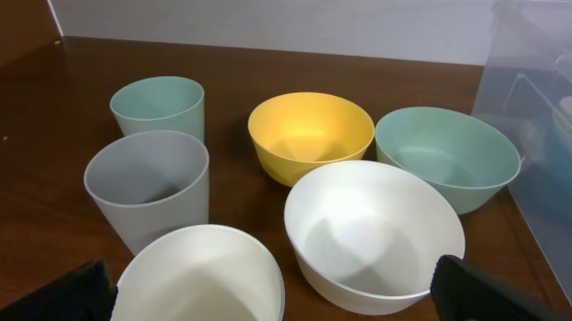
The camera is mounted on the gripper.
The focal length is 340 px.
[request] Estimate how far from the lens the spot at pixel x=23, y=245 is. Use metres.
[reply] About 0.265 metres from the camera.
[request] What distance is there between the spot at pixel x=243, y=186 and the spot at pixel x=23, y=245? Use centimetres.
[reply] About 18.7 centimetres.
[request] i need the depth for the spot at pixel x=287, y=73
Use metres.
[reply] 0.514 metres.
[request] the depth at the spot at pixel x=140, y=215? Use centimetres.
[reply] The depth is 18.9 centimetres.
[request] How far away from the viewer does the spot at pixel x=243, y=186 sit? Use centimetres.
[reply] Estimated at 32.3 centimetres.
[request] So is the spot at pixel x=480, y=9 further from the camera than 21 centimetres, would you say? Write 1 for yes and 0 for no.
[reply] 1
